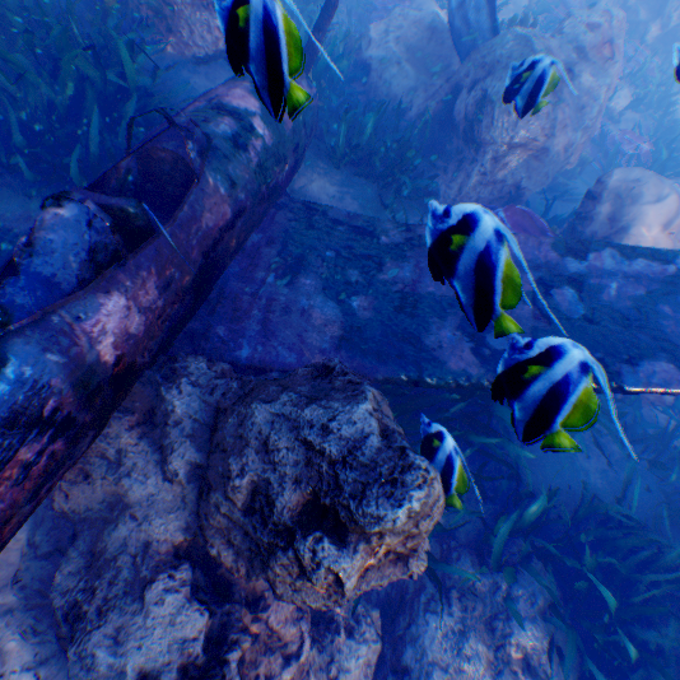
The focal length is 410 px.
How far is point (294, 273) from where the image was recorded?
15.4 ft

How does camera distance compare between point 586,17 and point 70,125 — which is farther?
point 586,17

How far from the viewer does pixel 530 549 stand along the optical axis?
16.3ft

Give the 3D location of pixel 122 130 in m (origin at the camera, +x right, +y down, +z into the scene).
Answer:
(-2.59, -2.49, 4.59)

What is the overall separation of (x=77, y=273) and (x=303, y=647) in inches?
131

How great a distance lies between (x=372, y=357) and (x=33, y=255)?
294 centimetres

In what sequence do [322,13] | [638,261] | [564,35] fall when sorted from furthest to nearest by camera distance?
1. [564,35]
2. [322,13]
3. [638,261]

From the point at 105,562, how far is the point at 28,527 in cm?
84

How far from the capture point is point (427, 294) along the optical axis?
4726mm

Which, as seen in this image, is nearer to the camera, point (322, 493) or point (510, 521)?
point (322, 493)

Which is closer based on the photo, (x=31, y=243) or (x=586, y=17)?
(x=31, y=243)

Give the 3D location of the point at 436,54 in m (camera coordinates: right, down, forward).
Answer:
(2.02, -6.07, 8.49)

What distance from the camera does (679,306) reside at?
15.2ft

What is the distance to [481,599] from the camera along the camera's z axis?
462 cm

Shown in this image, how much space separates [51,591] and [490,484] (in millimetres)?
4601

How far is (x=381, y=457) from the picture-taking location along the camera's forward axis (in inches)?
91.2

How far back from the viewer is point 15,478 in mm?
2133

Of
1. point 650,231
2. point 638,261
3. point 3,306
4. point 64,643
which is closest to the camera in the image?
point 3,306

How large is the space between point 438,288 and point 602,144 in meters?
8.97

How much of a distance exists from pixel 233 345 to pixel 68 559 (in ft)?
6.89

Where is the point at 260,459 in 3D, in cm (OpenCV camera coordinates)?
(-50, 74, 255)

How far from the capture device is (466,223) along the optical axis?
200cm

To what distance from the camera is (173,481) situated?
2.86 m
